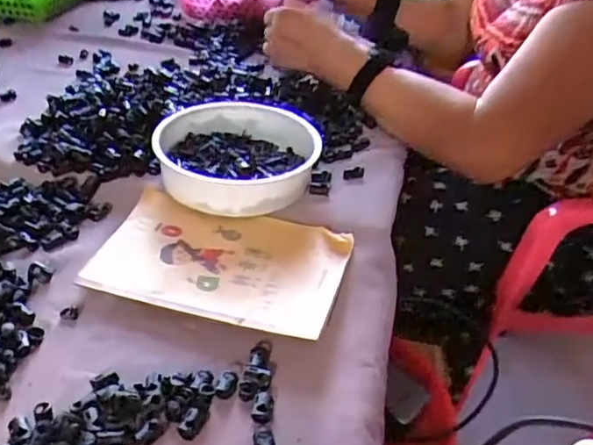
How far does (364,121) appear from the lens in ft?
2.401

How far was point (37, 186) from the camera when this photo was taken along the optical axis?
0.587 metres

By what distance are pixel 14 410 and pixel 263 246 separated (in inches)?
9.84

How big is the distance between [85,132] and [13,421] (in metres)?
0.342

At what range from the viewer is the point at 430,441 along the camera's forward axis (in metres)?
0.635

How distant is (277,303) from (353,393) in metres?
0.097

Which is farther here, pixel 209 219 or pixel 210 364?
pixel 209 219

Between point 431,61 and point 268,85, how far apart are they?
49.3 cm

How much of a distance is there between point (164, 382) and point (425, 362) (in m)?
0.370

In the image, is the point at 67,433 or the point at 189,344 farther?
the point at 189,344

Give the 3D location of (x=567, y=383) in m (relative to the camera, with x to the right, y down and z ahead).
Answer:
(0.461, 0.279, 1.094)

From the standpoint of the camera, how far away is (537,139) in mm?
705

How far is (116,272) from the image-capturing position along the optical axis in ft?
1.622

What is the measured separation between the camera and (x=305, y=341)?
453 millimetres

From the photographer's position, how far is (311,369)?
0.441 m

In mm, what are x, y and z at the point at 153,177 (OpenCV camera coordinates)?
(-145, -45, 601)

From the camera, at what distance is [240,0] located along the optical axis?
0.961 metres

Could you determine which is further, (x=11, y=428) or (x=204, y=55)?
(x=204, y=55)

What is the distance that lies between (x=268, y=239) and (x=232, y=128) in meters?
0.177

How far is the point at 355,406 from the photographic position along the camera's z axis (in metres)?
0.423

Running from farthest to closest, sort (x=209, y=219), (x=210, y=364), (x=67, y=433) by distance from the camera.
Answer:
(x=209, y=219) → (x=210, y=364) → (x=67, y=433)

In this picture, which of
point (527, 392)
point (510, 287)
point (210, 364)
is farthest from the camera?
point (527, 392)

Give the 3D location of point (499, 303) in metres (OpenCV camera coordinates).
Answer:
(0.254, 0.105, 0.806)
